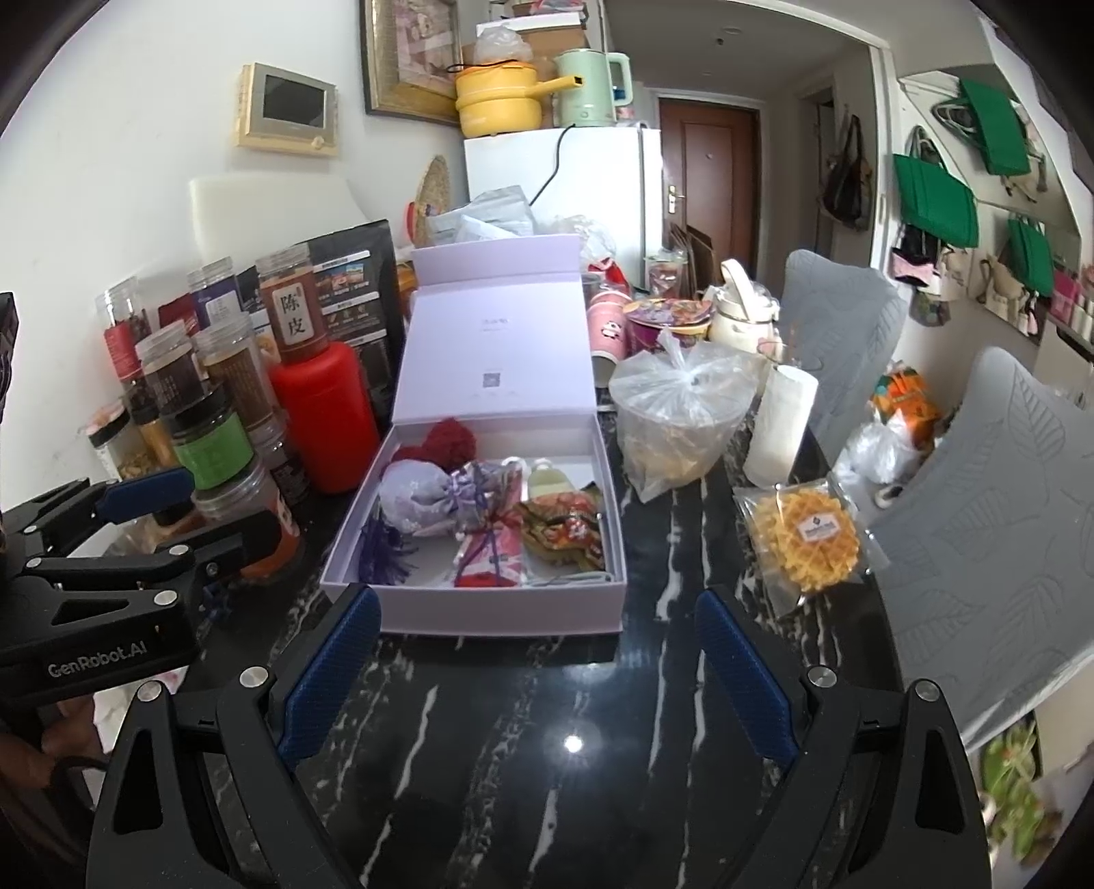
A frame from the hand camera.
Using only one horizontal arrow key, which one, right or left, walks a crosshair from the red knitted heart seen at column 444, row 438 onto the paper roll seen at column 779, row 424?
right
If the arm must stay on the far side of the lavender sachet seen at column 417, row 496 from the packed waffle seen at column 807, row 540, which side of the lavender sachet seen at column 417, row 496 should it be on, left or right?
left
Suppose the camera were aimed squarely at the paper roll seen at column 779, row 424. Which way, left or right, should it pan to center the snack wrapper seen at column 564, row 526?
left
